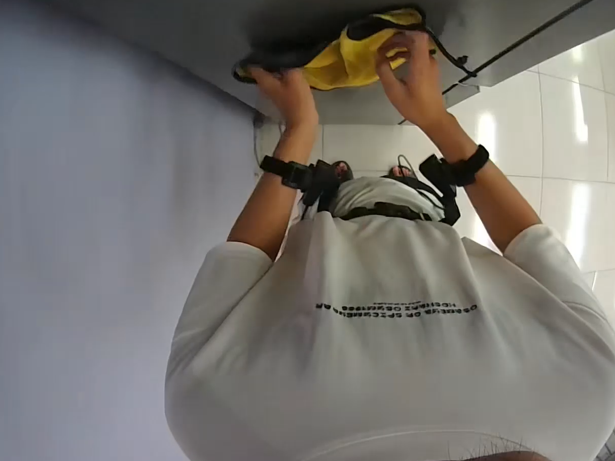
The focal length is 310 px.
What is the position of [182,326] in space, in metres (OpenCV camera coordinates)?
(-0.131, 0.099, 0.293)

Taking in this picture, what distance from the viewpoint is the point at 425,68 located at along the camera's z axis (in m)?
0.31

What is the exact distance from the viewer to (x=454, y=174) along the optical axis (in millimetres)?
382

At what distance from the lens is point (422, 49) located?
0.29 meters

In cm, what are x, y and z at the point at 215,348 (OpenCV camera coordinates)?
(-8.1, 10.3, 25.1)

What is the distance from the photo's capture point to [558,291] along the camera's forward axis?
0.24 metres

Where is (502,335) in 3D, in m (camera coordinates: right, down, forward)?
(0.153, 0.088, 0.205)

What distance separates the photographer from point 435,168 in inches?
15.95

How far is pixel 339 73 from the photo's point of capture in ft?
1.32

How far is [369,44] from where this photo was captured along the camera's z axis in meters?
0.33

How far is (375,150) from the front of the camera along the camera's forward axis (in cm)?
158.1

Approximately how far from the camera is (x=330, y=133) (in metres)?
1.48
